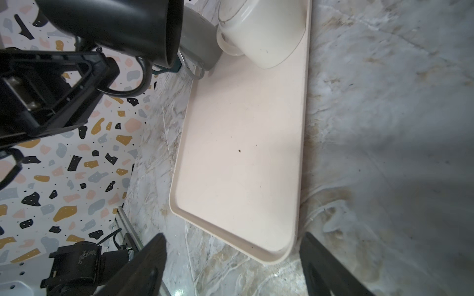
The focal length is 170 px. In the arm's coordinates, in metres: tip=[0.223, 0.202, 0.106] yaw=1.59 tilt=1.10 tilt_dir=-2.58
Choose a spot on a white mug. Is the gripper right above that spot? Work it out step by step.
White mug: pixel (264, 26)
Where the gripper would land: (306, 235)
Offset right in the picture ≈ 0.014 m (measured parallel to the ground, though from here the point appears left of the landing spot)
Offset up in the picture ≈ 0.194 m
Picture right, in the arm's axes = (cos(yaw), sin(yaw)) = (cos(1.59), sin(1.59)) = (-0.019, 1.000)
Picture up, in the arm's axes = (-sin(yaw), cos(yaw)) = (-1.000, -0.019)
Move = offset right * picture right + offset up * picture up = 0.014 * (-0.019, 1.000) + 0.194 * (-1.000, -0.019) = (-0.194, 0.010) m
New position = tip + move = (0.223, 0.202) + (-0.194, 0.010) = (0.029, 0.212) m
Distance to move = sqrt((-0.194)^2 + 0.010^2) = 0.194 m
Lined up (within 0.02 m)? 0.194 >= 0.02, so no
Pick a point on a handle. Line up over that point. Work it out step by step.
Handle: pixel (145, 64)
Where the gripper would land: (306, 235)
Offset right in the picture ≈ -0.075 m
Offset up in the picture ≈ 0.146 m
Picture right, in the arm's axes = (cos(yaw), sin(yaw)) = (cos(1.59), sin(1.59)) = (-0.019, 1.000)
Picture up, in the arm's axes = (-sin(yaw), cos(yaw)) = (-1.000, -0.019)
Move = offset right * picture right + offset up * picture up = -0.075 * (-0.019, 1.000) + 0.146 * (-1.000, -0.019) = (-0.145, -0.078) m
New position = tip + move = (0.223, 0.202) + (-0.145, -0.078) = (0.078, 0.124) m
Distance to move = sqrt((-0.145)^2 + (-0.078)^2) = 0.165 m
Lined up before moving (within 0.02 m)? 0.165 >= 0.02, so no
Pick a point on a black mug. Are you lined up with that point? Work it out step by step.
Black mug: pixel (135, 27)
Where the gripper would land: (306, 235)
Offset right in the picture ≈ -0.049 m
Offset up in the picture ≈ 0.152 m
Picture right, in the arm's axes = (cos(yaw), sin(yaw)) = (cos(1.59), sin(1.59)) = (-0.019, 1.000)
Picture up, in the arm's axes = (-sin(yaw), cos(yaw)) = (-1.000, -0.019)
Move = offset right * picture right + offset up * picture up = -0.049 * (-0.019, 1.000) + 0.152 * (-1.000, -0.019) = (-0.151, -0.052) m
New position = tip + move = (0.223, 0.202) + (-0.151, -0.052) = (0.072, 0.150) m
Distance to move = sqrt((-0.151)^2 + (-0.052)^2) = 0.160 m
Lined up (within 0.02 m)? 0.160 >= 0.02, so no
